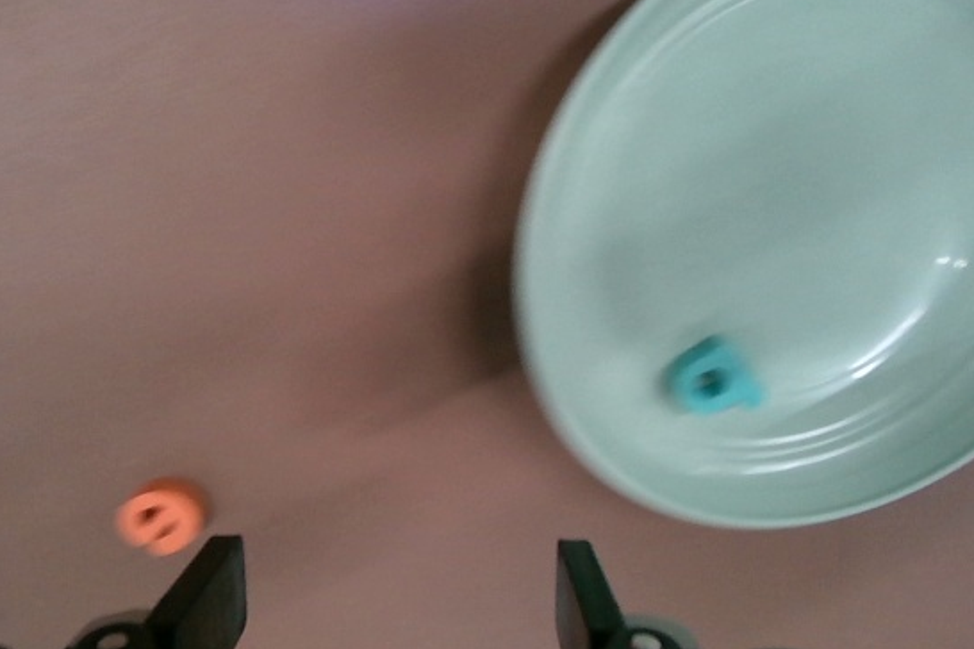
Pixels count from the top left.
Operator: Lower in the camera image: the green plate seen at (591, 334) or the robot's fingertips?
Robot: the robot's fingertips
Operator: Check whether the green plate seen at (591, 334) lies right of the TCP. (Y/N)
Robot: Y
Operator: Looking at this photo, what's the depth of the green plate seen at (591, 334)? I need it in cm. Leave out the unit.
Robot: 22.4
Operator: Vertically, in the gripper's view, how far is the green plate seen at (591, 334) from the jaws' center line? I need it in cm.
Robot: up 4.7
